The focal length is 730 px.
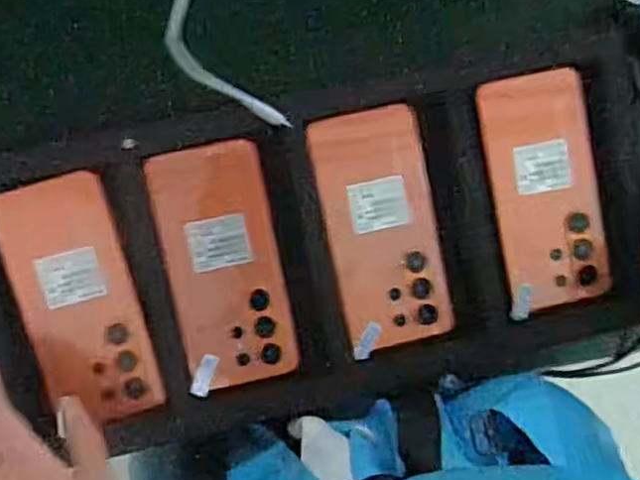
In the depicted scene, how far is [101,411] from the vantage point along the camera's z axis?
1.643 ft

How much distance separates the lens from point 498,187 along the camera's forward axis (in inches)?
21.05

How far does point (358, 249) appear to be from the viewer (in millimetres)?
523

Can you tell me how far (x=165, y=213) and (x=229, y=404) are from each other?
142 millimetres

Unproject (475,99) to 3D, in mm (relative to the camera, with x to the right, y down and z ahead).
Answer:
(111, -100, 522)

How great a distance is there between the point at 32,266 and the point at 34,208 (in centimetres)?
3.9

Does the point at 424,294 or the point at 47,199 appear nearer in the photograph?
the point at 47,199

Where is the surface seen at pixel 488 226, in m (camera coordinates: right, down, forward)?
(0.124, -0.010, 0.540)

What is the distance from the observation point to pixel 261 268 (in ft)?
1.70

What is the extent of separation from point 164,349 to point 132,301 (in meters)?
0.04

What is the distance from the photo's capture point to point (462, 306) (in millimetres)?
546

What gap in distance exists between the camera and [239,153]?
504mm

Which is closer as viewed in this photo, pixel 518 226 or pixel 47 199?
pixel 47 199

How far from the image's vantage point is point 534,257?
0.54 m

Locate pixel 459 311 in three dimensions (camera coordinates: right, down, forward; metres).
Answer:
(0.104, 0.053, 0.545)

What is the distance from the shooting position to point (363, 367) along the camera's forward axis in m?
0.53

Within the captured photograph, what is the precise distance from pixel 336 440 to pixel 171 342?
0.436 feet

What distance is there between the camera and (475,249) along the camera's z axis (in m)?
0.54

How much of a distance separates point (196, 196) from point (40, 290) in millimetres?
123

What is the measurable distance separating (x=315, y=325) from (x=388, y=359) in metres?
0.06
